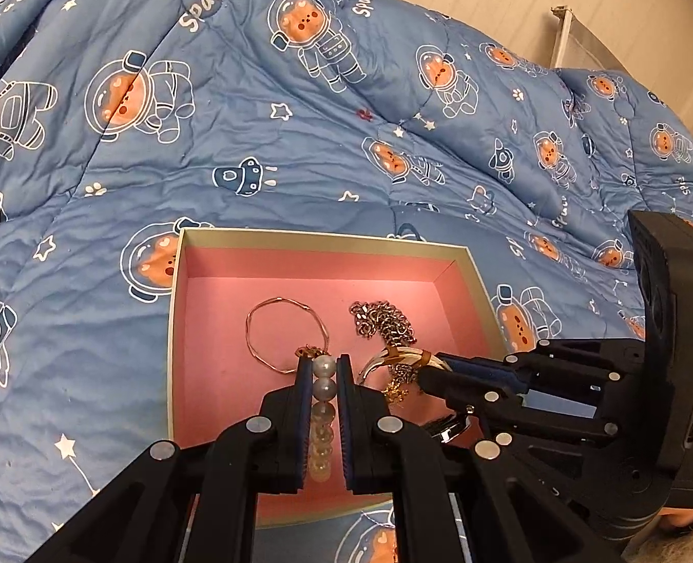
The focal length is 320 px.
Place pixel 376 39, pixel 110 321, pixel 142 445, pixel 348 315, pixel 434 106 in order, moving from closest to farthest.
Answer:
pixel 142 445, pixel 110 321, pixel 348 315, pixel 376 39, pixel 434 106

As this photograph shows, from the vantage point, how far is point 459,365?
0.162 metres

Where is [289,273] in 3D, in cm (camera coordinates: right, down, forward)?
(-3.8, -0.6, 20.9)

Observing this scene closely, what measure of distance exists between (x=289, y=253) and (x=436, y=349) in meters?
0.128

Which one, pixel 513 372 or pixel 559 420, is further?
pixel 513 372

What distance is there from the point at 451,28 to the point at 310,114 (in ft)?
1.059

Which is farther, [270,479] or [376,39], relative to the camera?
[376,39]

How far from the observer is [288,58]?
267mm

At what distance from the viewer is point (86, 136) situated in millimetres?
174

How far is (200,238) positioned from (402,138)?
31.0cm

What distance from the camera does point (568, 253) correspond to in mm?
417

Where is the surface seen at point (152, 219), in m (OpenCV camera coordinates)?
(-0.147, -0.048, 0.204)

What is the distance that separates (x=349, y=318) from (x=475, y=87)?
367 millimetres

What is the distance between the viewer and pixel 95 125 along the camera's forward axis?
17.5cm

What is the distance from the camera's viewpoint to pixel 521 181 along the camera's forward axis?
40.8 centimetres

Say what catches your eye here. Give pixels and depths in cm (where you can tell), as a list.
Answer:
- pink box (460, 266): 23.2 cm
- pearl bracelet (324, 384)

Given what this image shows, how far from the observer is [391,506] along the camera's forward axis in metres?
0.153

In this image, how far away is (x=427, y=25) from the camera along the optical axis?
32.2 cm
